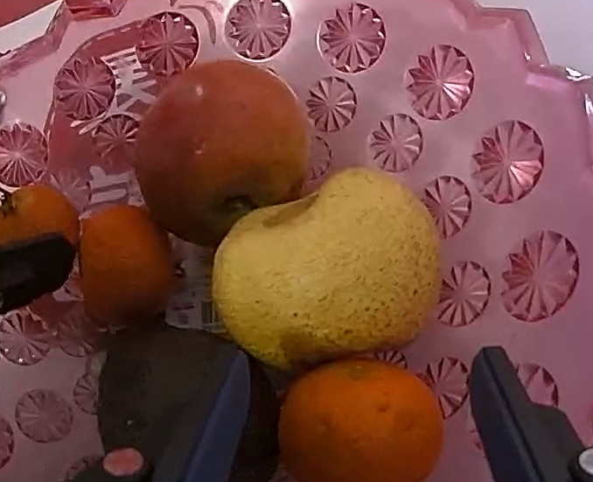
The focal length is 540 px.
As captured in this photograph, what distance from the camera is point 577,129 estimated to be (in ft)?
0.484

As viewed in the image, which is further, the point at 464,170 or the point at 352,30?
the point at 352,30

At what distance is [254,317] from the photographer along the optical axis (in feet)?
0.483

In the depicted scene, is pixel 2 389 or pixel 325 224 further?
pixel 2 389

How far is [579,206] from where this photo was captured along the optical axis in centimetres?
14.4

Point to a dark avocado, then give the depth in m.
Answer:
(148, 390), 0.146 m

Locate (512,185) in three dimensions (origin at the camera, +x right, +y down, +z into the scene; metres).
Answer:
(0.072, -0.019, 0.168)

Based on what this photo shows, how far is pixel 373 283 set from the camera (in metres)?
0.140

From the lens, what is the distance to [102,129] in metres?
0.228

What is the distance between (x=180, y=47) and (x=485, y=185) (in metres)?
0.145

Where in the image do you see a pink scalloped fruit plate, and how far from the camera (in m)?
(541,220), 0.156 m

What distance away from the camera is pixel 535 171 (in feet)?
0.527

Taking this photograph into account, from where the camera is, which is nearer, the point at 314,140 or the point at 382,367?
the point at 382,367

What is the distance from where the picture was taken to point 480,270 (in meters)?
0.171

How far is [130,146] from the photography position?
0.761ft

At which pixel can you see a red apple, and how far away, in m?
[221, 150], 0.174 m

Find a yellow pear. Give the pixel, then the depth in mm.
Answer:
[325,269], 141 mm

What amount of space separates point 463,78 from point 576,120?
0.163 feet

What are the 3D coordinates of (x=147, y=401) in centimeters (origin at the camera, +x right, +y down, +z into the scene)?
(-4.3, 4.5, 14.3)

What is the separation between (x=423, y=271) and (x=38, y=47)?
190 mm

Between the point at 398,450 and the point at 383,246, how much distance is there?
54mm
